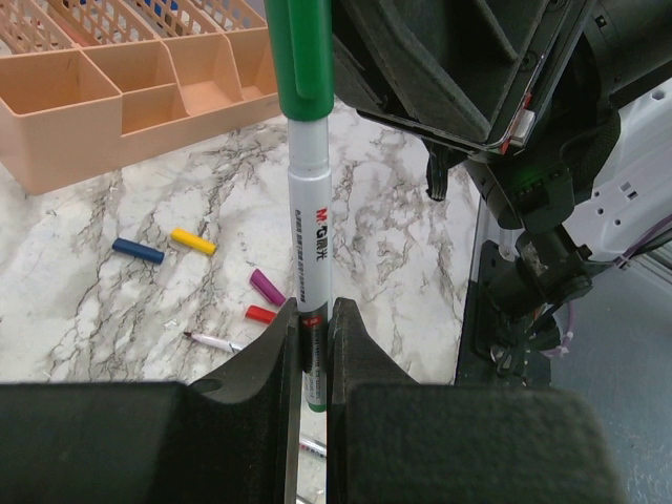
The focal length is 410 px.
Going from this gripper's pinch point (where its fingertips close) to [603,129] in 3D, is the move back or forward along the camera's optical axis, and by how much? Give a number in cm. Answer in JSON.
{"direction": "forward", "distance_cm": 7.8}

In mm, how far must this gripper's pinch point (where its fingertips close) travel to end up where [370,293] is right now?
311

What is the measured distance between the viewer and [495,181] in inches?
10.10

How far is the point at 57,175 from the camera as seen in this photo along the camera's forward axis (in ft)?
1.169

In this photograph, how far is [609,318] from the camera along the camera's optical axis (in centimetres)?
62.6

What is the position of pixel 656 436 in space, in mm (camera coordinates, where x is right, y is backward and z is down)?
(404, -519, 228)

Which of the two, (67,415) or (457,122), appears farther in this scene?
(457,122)

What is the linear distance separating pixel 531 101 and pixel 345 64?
0.204 feet

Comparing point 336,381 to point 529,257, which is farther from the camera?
point 529,257

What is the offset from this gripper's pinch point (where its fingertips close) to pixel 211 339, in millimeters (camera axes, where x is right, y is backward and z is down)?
(-101, -196, 50)

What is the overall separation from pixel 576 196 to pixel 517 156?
61 millimetres

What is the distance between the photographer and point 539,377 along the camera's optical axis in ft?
1.608

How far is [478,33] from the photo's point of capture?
0.348 feet

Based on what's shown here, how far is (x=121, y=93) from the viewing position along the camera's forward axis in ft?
1.135

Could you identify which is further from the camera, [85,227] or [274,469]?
[85,227]

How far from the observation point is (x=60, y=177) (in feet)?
1.186

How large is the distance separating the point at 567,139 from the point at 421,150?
1.523 feet

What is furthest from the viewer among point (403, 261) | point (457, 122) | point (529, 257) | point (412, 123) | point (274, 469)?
point (403, 261)

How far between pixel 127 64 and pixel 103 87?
0.196ft

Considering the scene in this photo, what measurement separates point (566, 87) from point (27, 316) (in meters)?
0.385

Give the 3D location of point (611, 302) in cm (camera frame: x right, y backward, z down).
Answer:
(43.7, -65.5, 7.3)

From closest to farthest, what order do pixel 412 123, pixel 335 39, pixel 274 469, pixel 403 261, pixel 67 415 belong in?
pixel 67 415 < pixel 274 469 < pixel 335 39 < pixel 412 123 < pixel 403 261

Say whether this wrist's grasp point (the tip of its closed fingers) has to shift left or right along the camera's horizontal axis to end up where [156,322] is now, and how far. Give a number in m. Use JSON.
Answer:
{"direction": "left", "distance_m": 0.145}

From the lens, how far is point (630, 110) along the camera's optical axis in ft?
0.772

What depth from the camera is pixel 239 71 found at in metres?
0.534

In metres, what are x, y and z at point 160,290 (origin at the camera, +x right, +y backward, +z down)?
(-0.157, -0.357, 0.029)

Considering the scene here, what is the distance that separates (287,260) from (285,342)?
337 mm
